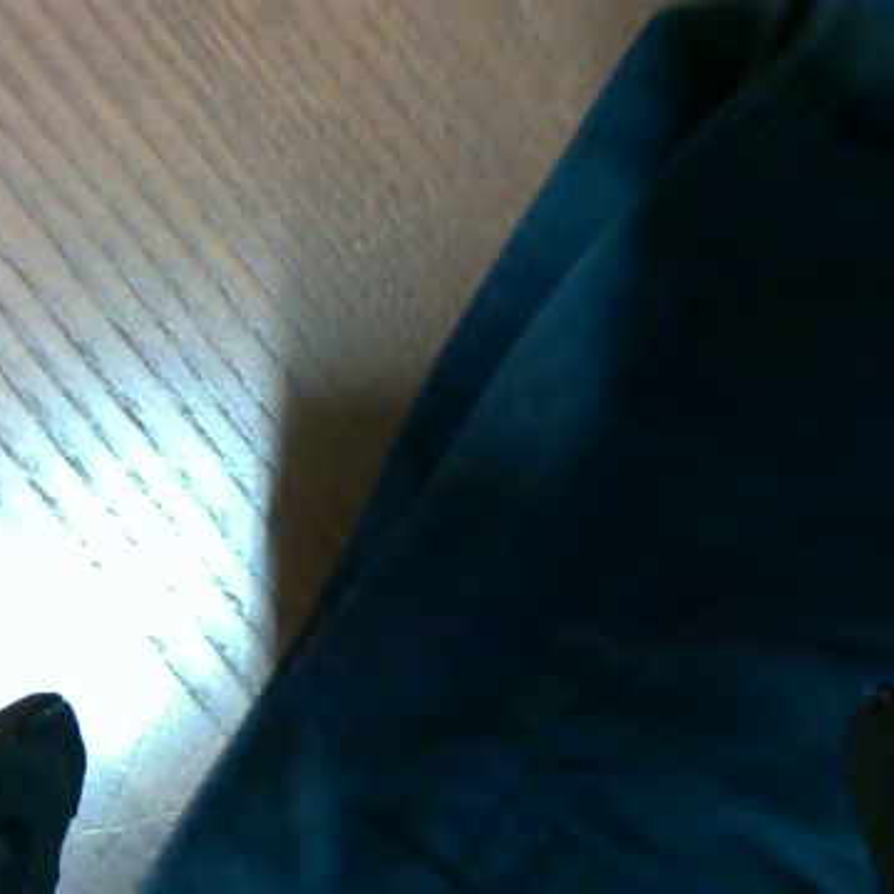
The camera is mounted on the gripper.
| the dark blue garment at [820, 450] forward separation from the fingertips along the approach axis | 6 centimetres |
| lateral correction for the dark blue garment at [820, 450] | right |
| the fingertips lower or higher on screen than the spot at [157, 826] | higher |
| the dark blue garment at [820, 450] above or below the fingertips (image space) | above |
